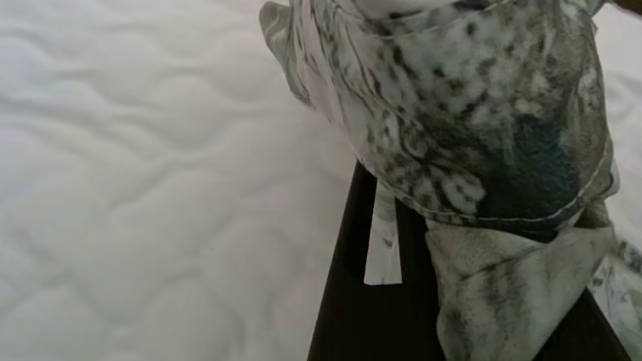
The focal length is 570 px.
(1) What's the distance from my viewpoint to the point at (39, 23)?
Solution: 509 mm
(2) What's the distance from my viewpoint to the point at (68, 57)?
Solution: 498 mm
(3) What's the distance from my viewpoint to the point at (29, 124)?
Solution: 472 mm
(4) What's the distance from my viewpoint to the point at (222, 96)?
Solution: 493 mm
